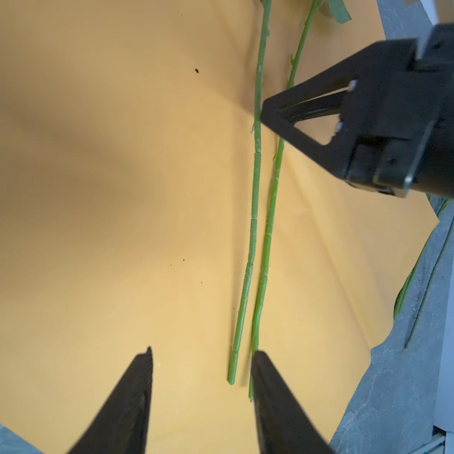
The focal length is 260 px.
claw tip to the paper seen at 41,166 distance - 133 millimeters.
